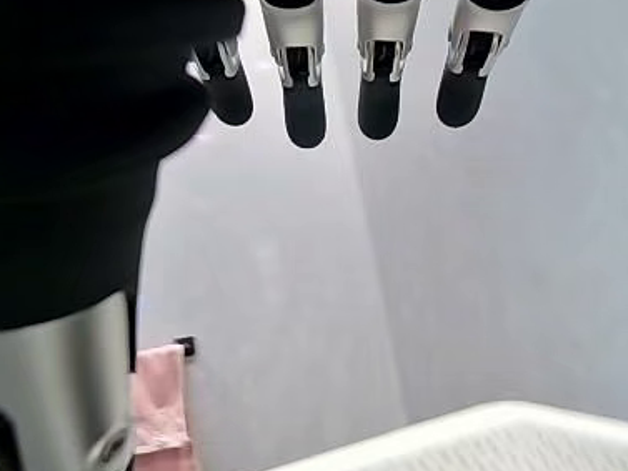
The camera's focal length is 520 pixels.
Of point (230, 10) and point (433, 460), which lies nearer to the camera? -> point (230, 10)
distance from camera to point (34, 355)? I need it in centimetres. -> 6.3 centimeters
Measure the straight-line distance from point (207, 82) to point (34, 355). I need it in centimetres. -> 11.3 centimeters
What's the distance from my viewpoint to point (99, 391)? I need it in centimetres. -> 7.3 centimeters
distance from camera to point (120, 85)? I need it in centimetres. -> 5.5 centimeters
Can you tell me which is farther away, point (562, 430) or point (207, 82)? -> point (562, 430)
what is distance between point (562, 430) and point (120, 85)
I need it in centimetres. -> 41.0 centimeters
Please determine how far apart point (230, 10) and point (433, 460) are. I need it in centimetres. -> 37.3 centimeters
